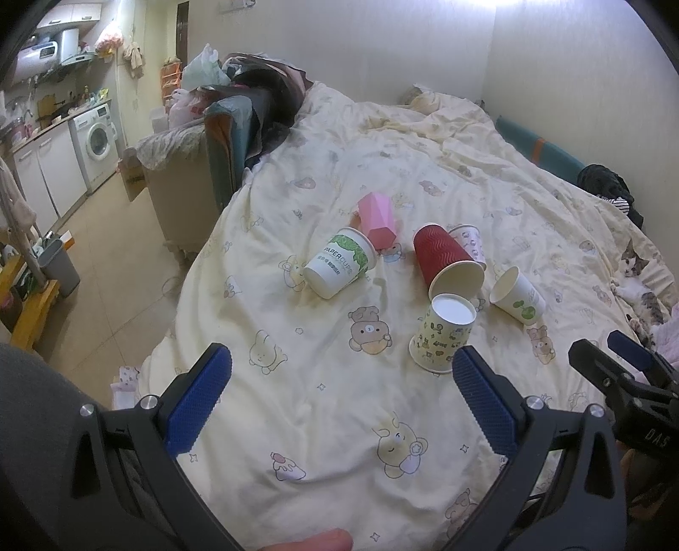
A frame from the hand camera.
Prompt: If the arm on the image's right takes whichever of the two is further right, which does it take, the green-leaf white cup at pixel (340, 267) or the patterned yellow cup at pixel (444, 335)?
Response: the patterned yellow cup

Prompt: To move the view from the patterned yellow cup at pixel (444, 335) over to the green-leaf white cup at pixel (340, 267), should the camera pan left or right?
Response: left

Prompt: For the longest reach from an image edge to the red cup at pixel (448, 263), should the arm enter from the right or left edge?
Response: left

